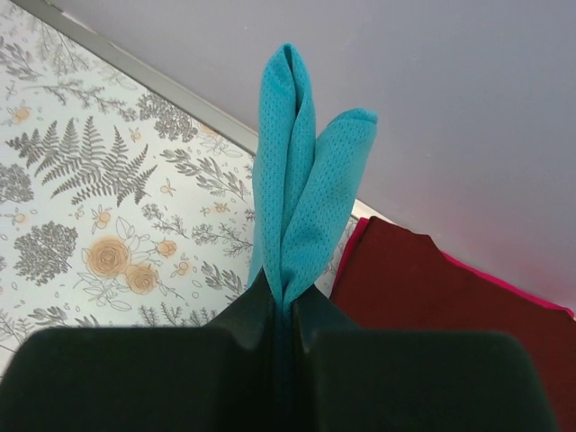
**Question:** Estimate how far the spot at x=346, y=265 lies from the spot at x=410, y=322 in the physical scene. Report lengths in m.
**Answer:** About 0.076 m apart.

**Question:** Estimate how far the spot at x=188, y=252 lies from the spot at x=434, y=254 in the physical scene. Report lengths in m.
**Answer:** About 0.246 m apart.

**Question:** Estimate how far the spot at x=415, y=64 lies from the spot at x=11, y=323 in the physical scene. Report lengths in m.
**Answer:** About 0.403 m apart.

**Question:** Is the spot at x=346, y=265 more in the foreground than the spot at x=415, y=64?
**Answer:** No

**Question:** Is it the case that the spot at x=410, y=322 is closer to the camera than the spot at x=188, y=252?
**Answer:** Yes

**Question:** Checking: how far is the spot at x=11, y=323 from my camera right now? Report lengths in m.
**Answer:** It's 0.325 m away.

